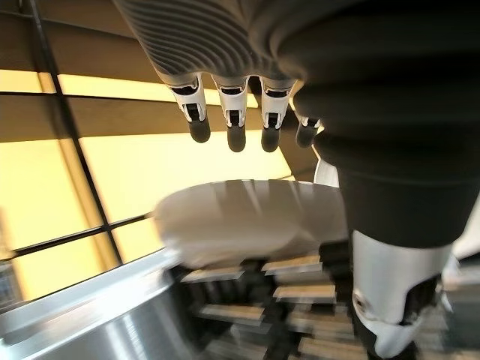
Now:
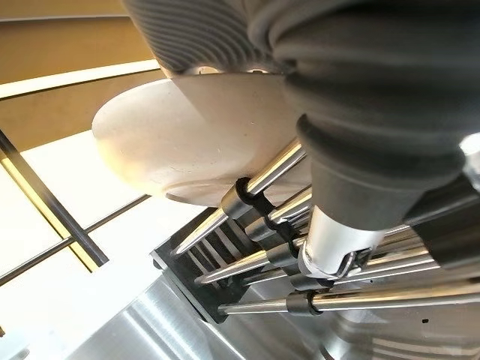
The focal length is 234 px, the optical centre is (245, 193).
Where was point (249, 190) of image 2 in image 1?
[261, 270]
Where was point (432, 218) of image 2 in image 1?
on the gripper
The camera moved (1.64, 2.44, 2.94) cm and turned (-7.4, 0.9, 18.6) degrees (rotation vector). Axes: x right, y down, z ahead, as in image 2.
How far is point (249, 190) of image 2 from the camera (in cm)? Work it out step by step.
Same point in image 1: (261, 270)
Lens distortion: small
Without the rotation = (261, 270) rotated by (7.4, -0.9, -18.6) degrees = (275, 230)
Disparity in y = 230 - 190 = 40 px
Pixels from centre = 230 - 193 = 37 px
Depth = (focal length × move down - pixels from centre × move ahead) / disparity = (234 × 2.44 - 37 × 2.94) / 40 = (570.96 - 108.78) / 40 = 462.18 / 40 = 11.6 cm
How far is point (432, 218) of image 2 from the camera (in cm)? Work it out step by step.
Same point in image 1: it moves with the camera, so can't triangulate
Estimated depth ≈ 6.8 cm
